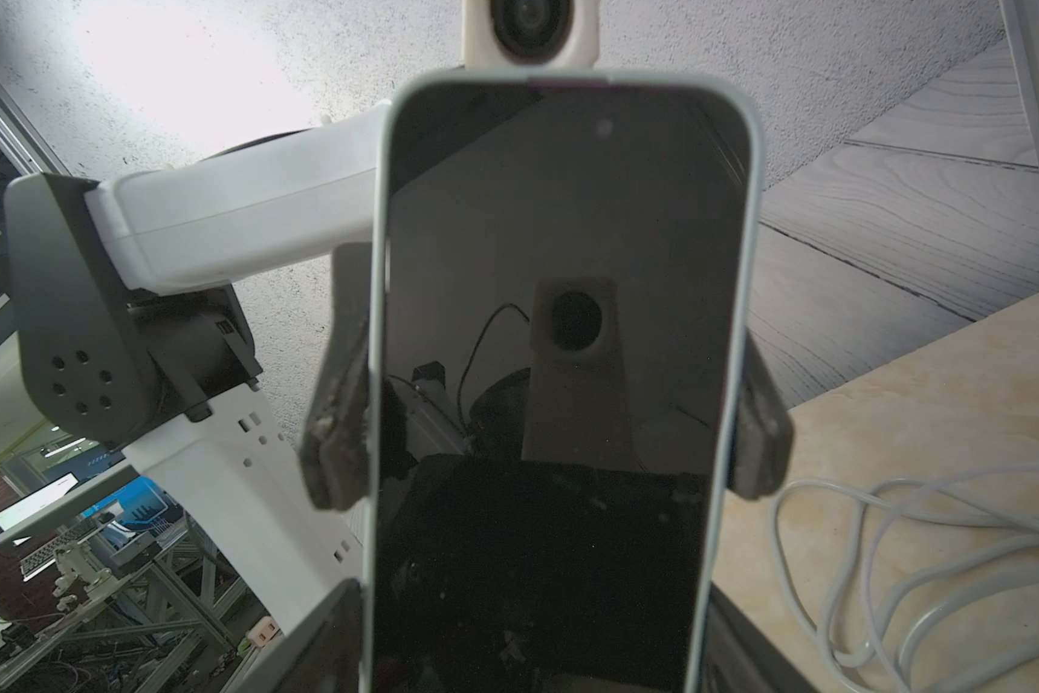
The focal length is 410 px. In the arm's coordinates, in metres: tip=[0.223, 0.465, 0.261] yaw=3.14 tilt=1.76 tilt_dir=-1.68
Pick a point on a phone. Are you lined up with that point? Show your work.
Phone: at (567, 202)
Where the gripper would land if lowered vertically: (529, 581)
Error right in the image ≈ 0.045 m
Error up in the image ≈ -0.008 m (measured parallel to the ground, though from here the point appears above the landing spot)
Image right, in the arm's axes = (cos(yaw), sin(yaw)) = (cos(3.14), sin(3.14)) = (-1.000, 0.002)
Image up, in the arm's axes = (-sin(yaw), cos(yaw)) = (-0.002, -1.000)
Move = error right × image right + error up × image up = 0.045 × (-1.000, 0.002) + (-0.008) × (-0.002, -1.000) = (-0.045, 0.008) m
Target = tip + move = (0.223, 0.465) + (-0.045, 0.008) = (0.178, 0.473) m
Length of the move = √((-0.045)² + 0.008²) = 0.046 m
Lined up (within 0.02 m)? 0.046 ≥ 0.02, so no
